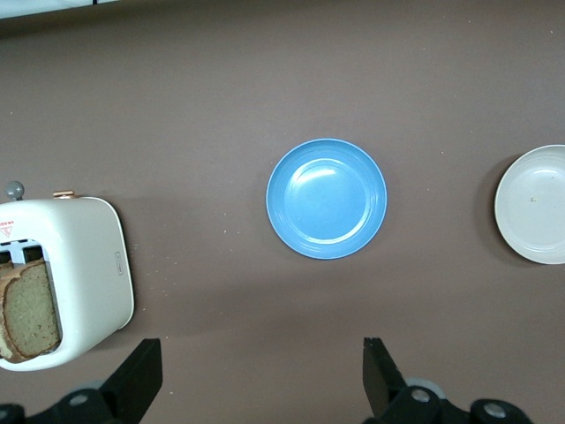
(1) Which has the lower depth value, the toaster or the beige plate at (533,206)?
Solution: toaster
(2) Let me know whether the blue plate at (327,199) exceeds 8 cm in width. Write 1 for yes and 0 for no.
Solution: 1
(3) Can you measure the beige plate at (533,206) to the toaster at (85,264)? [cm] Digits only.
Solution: 71.2
